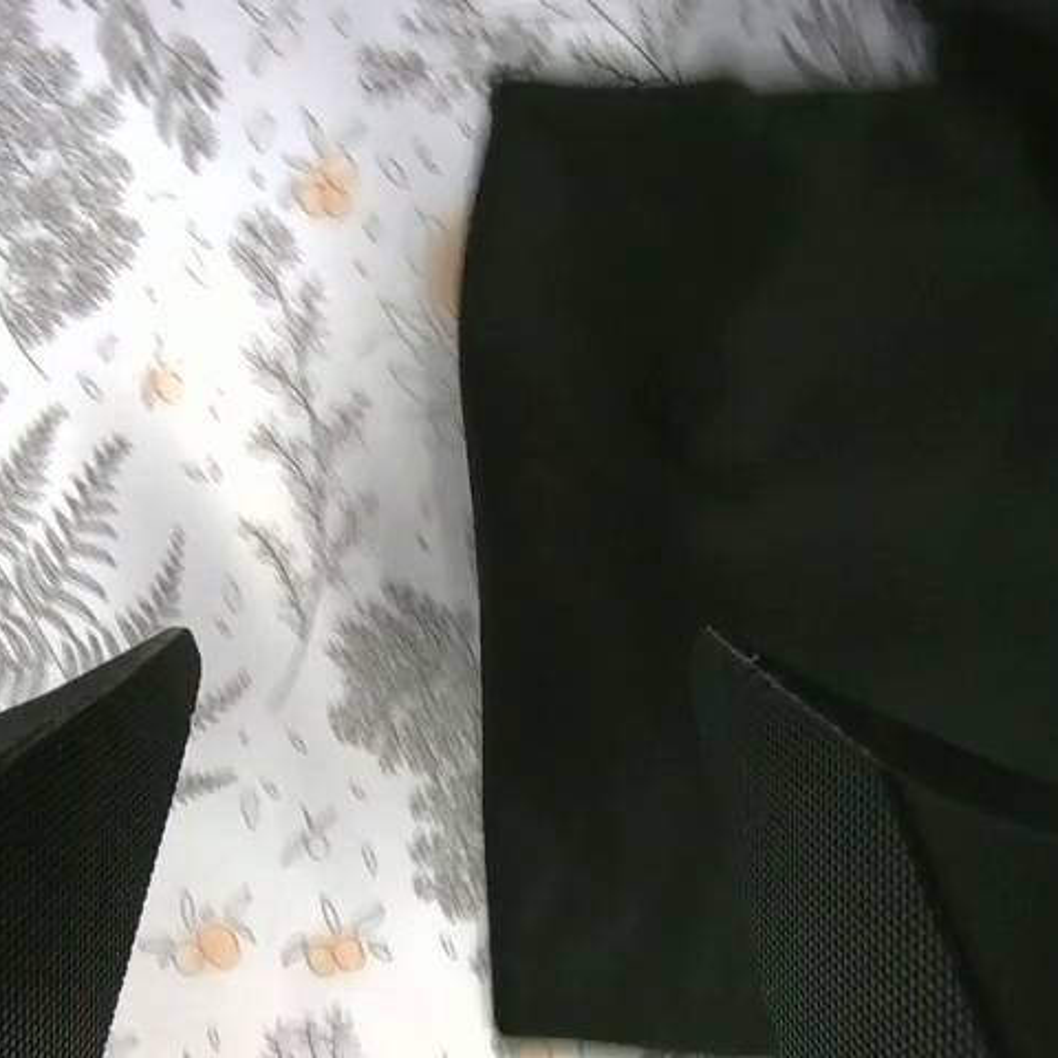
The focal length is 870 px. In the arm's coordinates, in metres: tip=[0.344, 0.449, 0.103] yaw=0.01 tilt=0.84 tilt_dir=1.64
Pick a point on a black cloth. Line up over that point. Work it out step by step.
Black cloth: pixel (810, 391)
Where the gripper would land: (466, 601)
Offset right in the picture ≈ 0.088 m
Offset up in the picture ≈ 0.055 m
Picture right, in the arm's axes = (cos(yaw), sin(yaw)) = (cos(0.01), sin(0.01)) = (1.000, 0.010)
Picture up, in the arm's axes = (-sin(yaw), cos(yaw)) = (-0.010, 1.000)
Move = offset right * picture right + offset up * picture up = 0.088 * (1.000, 0.010) + 0.055 * (-0.010, 1.000) = (0.087, 0.056) m
Target = tip + move = (0.344, 0.449) + (0.087, 0.056) = (0.431, 0.505) m
Length of the move = sqrt(0.087^2 + 0.056^2) = 0.103 m
Lined up already (within 0.02 m)? 0.103 >= 0.02, so no
